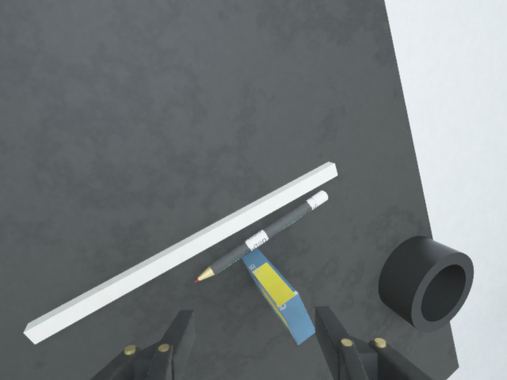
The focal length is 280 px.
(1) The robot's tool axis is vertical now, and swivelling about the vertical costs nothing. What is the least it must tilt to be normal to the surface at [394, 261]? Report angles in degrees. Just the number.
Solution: 90
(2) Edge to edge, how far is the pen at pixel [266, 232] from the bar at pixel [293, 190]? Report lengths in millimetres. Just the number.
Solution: 9
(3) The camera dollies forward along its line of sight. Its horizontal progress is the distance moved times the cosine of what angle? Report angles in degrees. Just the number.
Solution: 63
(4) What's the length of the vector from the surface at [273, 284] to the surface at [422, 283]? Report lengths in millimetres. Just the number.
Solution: 195
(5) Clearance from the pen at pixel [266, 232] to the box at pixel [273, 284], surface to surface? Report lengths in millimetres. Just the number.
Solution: 5
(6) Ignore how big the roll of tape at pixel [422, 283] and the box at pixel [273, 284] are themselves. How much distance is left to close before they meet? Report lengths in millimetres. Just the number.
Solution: 154
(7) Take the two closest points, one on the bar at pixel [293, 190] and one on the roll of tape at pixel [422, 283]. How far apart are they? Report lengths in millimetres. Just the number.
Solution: 150
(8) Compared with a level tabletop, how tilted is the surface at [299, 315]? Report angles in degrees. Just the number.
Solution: 0
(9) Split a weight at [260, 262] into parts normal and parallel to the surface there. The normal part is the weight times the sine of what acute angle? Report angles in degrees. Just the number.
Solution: 0
